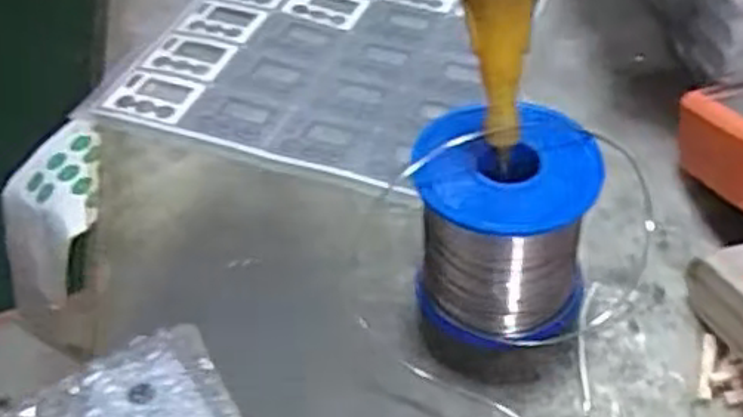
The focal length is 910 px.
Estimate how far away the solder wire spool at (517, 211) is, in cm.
33.2
